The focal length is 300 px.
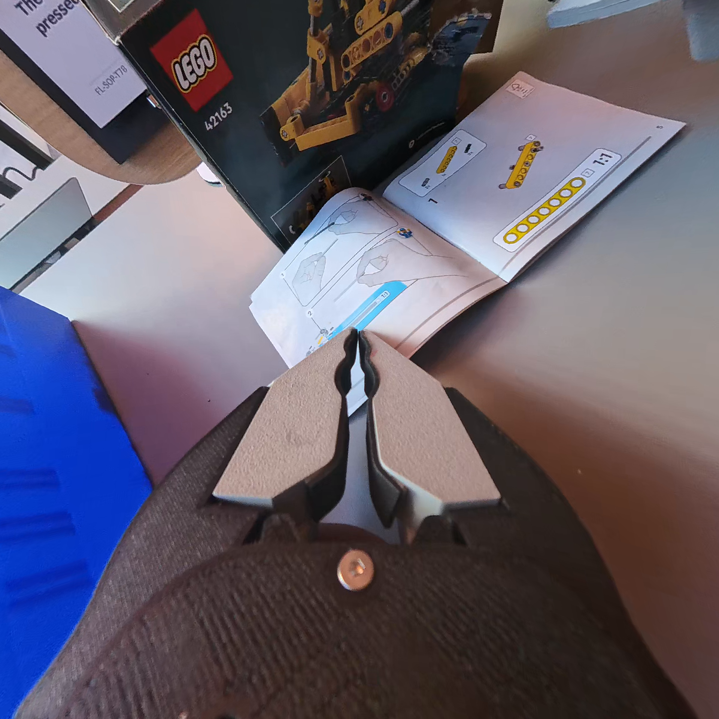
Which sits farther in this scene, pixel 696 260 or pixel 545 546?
pixel 696 260

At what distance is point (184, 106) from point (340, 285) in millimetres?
93

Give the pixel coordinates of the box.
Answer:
[311, 78]

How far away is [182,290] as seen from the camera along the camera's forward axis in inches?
8.98

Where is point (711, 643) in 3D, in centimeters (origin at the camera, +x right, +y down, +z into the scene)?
(11.5, 9.3, 9.9)

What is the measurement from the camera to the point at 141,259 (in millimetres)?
254

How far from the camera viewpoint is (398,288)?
0.151 m

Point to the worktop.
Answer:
[583,369]

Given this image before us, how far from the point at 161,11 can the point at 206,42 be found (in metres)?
0.014

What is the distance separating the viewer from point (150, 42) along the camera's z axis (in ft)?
0.312

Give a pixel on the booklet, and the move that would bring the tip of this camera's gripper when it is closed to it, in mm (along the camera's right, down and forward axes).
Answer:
(447, 233), offset (50, -57, 19)

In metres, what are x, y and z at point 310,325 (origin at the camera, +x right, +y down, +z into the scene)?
(-0.028, -0.019, 0.170)

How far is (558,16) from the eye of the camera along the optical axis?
0.121 metres

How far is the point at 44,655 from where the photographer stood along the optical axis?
3.50 inches

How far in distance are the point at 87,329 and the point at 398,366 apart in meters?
0.274

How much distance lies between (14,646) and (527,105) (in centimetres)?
32.8

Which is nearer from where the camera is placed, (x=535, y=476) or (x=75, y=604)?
(x=535, y=476)

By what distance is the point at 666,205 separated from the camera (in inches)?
5.77

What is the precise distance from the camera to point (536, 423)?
13.4 cm

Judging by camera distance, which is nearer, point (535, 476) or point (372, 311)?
point (535, 476)
